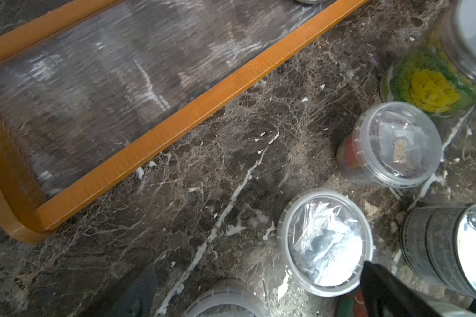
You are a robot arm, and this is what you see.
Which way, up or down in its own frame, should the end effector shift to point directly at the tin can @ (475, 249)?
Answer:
down
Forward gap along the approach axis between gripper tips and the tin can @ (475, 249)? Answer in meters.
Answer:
0.054 meters
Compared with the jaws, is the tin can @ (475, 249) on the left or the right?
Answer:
right
